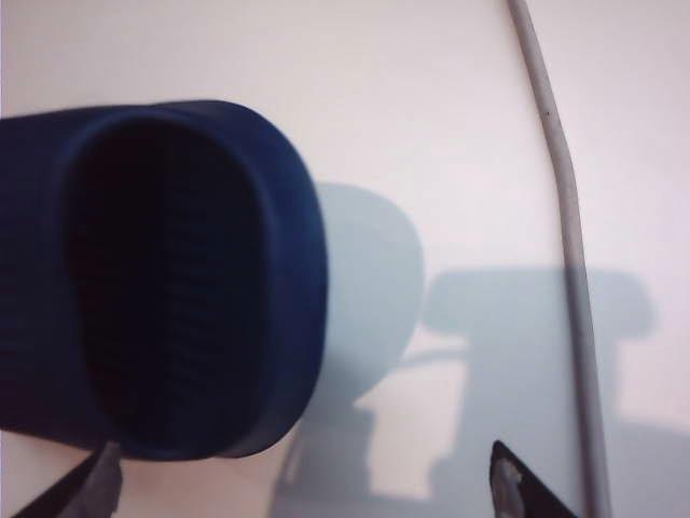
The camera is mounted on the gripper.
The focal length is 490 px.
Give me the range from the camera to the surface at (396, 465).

20 centimetres

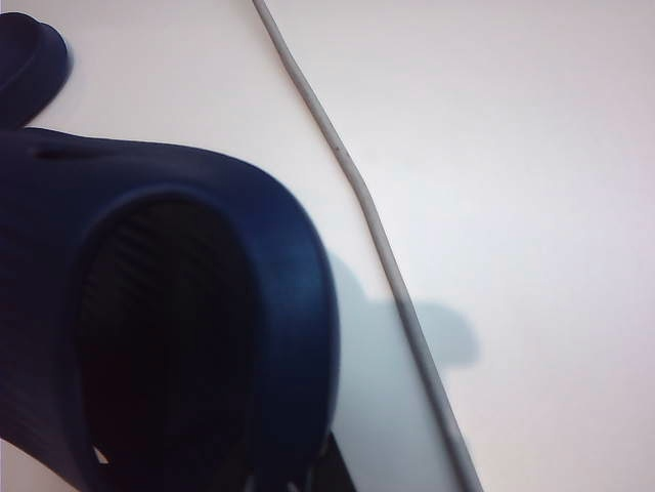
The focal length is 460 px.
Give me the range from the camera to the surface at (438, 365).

21 centimetres

